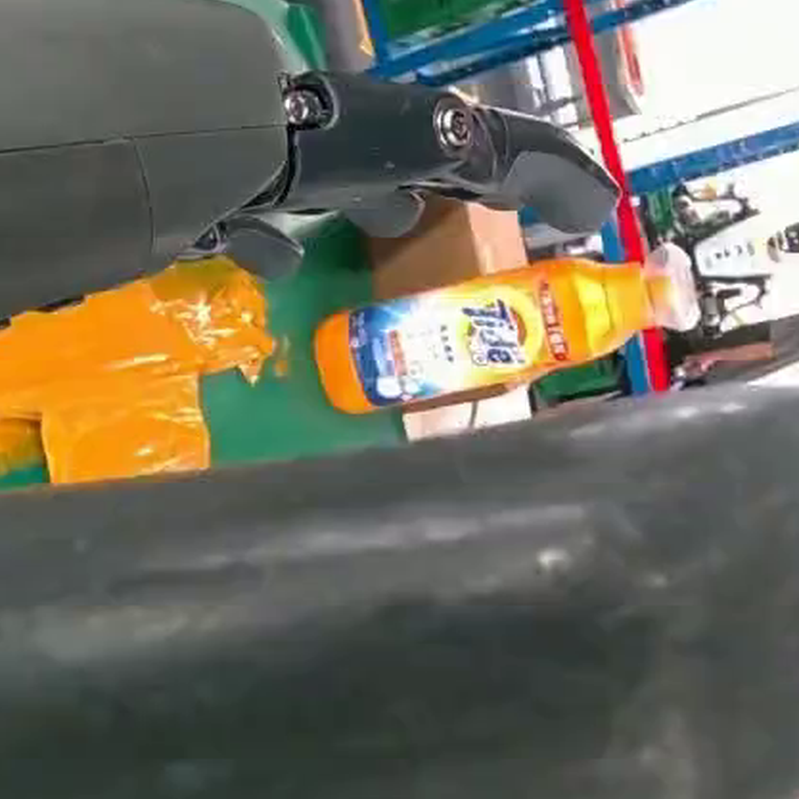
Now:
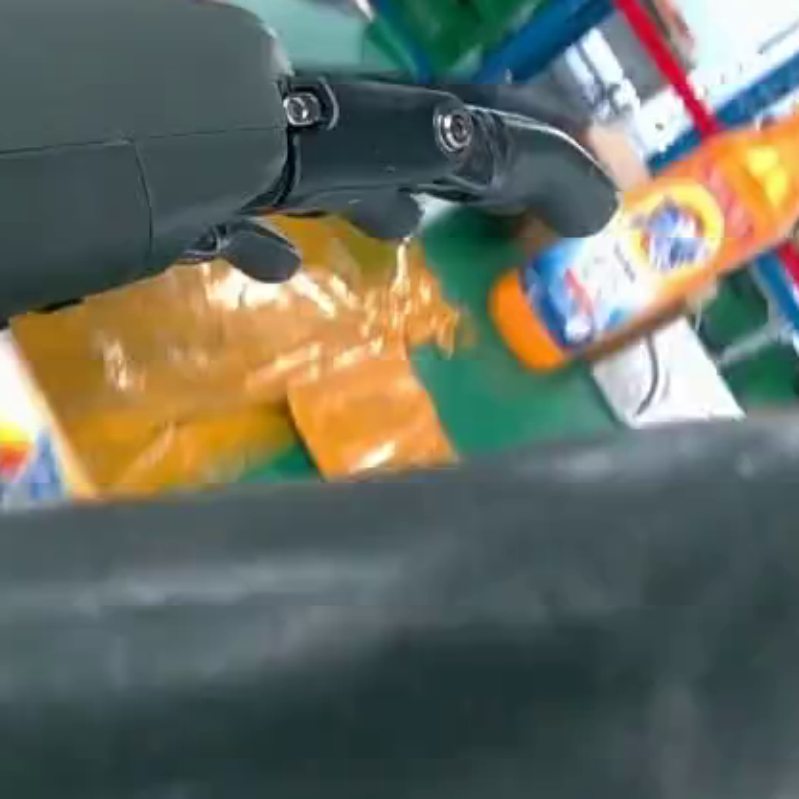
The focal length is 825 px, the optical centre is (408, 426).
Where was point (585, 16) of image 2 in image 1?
[546, 33]
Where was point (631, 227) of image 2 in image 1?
[462, 313]
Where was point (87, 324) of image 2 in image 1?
out of view
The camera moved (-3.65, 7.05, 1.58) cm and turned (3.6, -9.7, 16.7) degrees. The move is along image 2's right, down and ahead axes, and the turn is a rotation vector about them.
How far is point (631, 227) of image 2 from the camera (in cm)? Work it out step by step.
Same point in image 1: (462, 313)
Lens distortion: small
Without the rotation = (462, 313) rotated by (-3.6, 9.7, -16.7) degrees = (574, 332)
Disparity in y = 332 - 227 = 105 px
Pixels from centre = 332 - 426 = -94 px
Depth = (focal length · move down - pixels from centre · move ahead) / disparity = (825 · 7.05 - (-94) · 1.58) / 105 = (5816.25 - (-148.52)) / 105 = 5964.77 / 105 = 56.8 cm
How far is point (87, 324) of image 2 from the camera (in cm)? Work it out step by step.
Same point in image 1: out of view, so can't triangulate
Depth ≈ 30.1 cm
